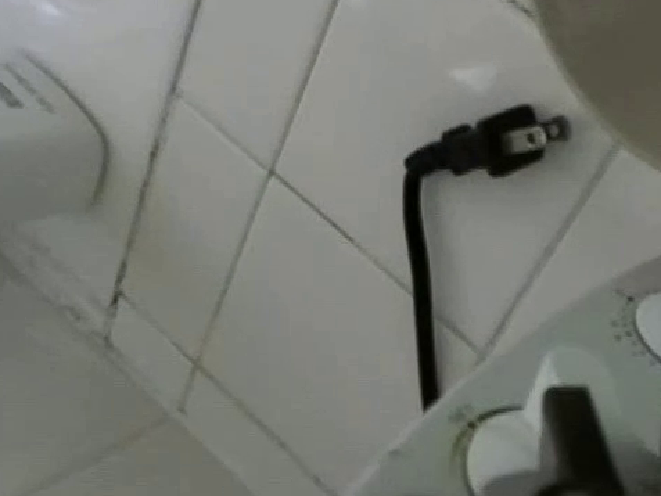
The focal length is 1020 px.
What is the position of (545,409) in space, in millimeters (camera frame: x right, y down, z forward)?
(34, 26, 159)

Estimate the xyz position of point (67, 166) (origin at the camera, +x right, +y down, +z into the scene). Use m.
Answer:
(-0.110, -0.033, 0.452)

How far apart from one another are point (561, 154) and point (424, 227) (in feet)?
0.21

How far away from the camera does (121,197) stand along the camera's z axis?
46.6 centimetres

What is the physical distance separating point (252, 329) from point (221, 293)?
0.02 meters

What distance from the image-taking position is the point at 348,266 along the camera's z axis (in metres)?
0.39

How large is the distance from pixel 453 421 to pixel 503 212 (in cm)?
16.2

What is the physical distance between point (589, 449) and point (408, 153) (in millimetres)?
228

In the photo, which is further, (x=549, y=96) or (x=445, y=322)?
(x=445, y=322)

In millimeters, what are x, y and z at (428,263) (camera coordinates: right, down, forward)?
(35, 6, 359)

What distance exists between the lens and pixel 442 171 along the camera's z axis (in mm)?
350

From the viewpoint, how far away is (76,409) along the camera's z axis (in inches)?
18.48

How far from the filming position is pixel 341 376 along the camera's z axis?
41.0 centimetres

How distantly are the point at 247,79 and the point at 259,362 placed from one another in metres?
0.12

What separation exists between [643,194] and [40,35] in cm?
28.4

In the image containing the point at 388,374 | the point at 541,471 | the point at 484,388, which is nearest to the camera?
the point at 541,471

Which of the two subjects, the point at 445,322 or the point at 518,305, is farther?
the point at 445,322

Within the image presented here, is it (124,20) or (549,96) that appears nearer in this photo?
(549,96)

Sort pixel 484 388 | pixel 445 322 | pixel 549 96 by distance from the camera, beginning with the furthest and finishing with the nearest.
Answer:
1. pixel 445 322
2. pixel 549 96
3. pixel 484 388

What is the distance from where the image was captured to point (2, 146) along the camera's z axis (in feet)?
1.41

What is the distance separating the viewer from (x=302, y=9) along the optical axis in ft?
1.22

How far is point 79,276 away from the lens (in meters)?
0.50

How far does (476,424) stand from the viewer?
0.18m
